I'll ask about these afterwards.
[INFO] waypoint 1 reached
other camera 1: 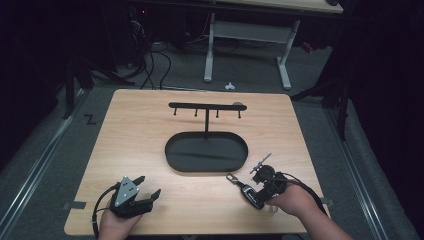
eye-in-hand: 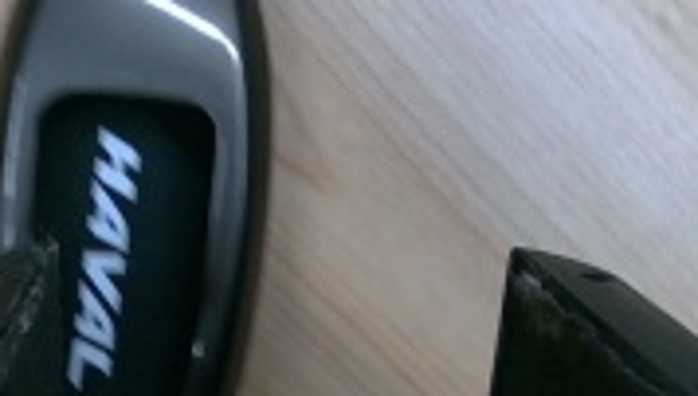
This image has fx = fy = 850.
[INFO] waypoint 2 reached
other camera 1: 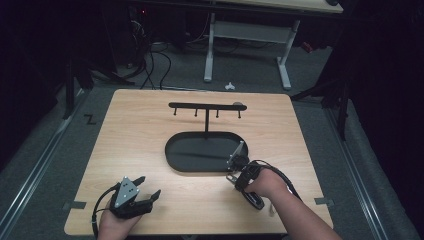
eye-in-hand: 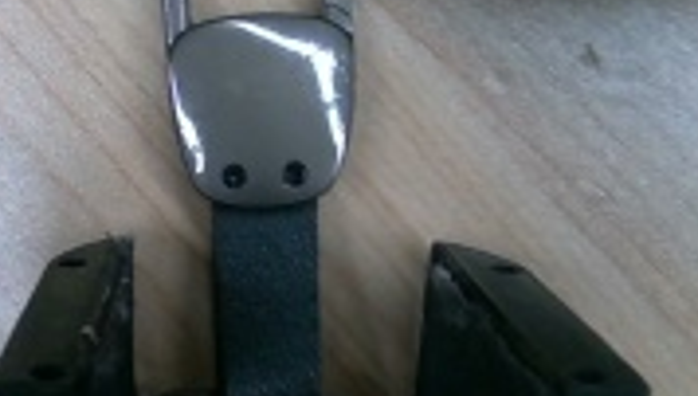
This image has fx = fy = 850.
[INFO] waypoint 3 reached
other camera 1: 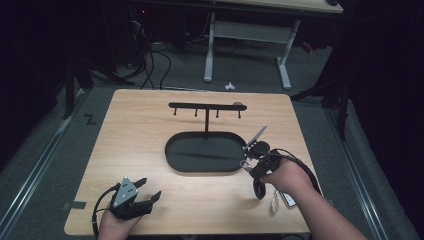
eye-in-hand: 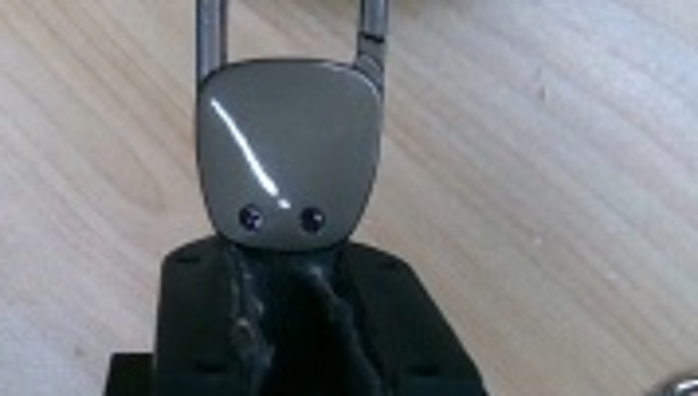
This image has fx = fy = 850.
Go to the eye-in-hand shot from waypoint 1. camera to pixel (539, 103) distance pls 14.5 centimetres
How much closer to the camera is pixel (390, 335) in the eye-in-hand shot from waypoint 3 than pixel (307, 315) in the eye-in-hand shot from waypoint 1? 5.2 centimetres
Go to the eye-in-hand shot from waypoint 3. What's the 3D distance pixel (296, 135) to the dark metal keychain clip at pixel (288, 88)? 0.5 centimetres
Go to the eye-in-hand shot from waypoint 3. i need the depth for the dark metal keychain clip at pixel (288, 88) 8.8 centimetres
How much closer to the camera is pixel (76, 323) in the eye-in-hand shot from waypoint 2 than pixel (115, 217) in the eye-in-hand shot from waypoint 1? 4.2 centimetres
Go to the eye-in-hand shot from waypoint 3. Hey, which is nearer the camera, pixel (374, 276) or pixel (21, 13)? Pixel (374, 276)
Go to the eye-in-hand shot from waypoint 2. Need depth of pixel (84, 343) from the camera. 7.1 centimetres
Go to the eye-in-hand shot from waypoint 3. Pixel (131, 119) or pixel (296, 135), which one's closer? Pixel (296, 135)
